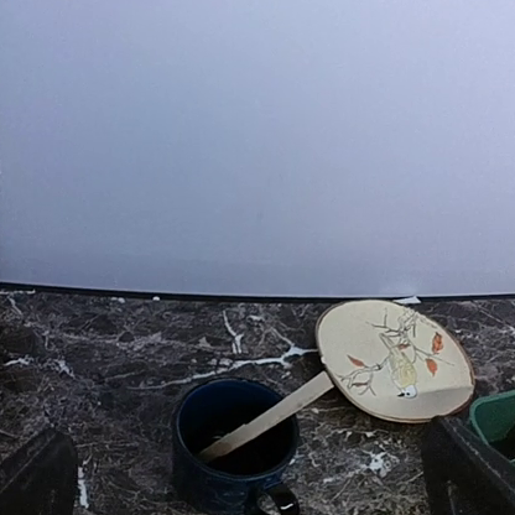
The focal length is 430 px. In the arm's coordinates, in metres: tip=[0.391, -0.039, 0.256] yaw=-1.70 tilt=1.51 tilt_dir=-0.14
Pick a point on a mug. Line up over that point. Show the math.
Mug: at (233, 450)
Spot straight below the gripper: below the picture
Gap right in the picture ≈ 0.025 m
Gap up in the picture ≈ 0.127 m
Picture right, in the arm's axes = (cos(yaw), sin(yaw)) = (cos(-1.70), sin(-1.70)) = (-0.129, -0.992)
Picture up, in the arm's axes = (-sin(yaw), cos(yaw)) = (0.992, -0.129)
Move = gap right × picture right + gap up × picture up = 0.025 × (-0.129, -0.992) + 0.127 × (0.992, -0.129) = (0.123, -0.041) m
New position = tip + move = (0.391, -0.039) + (0.123, -0.041) = (0.514, -0.080) m
Distance to move = √(0.123² + (-0.041)²) = 0.130 m
Lined up before the move (within 0.02 m)? 0.130 ≥ 0.02, so no
